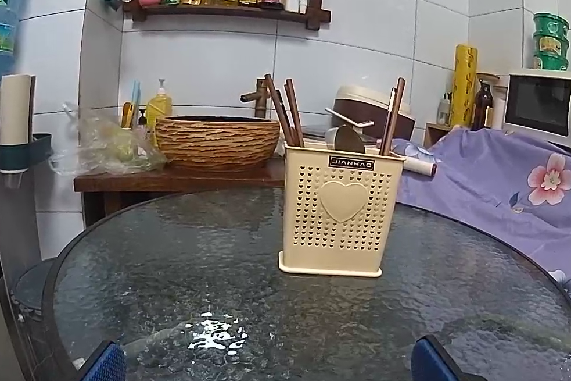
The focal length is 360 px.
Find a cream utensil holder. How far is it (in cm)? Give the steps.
Position in the image: (340, 196)
Edge pixels: (284, 209), (391, 218)
Size in the image = √((391 - 284)² + (218 - 209)²) = 107 px
Real size ≈ 13.1 cm
Distance = focal length × real size / size in the image = 360 × 13.1 / 107 = 44.1 cm
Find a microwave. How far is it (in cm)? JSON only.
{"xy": [559, 107], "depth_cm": 77.5}
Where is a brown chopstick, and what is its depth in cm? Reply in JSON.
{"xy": [291, 94], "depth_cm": 42.9}
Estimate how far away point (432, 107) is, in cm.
138.9
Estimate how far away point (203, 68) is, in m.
1.22
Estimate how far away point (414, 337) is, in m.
0.33
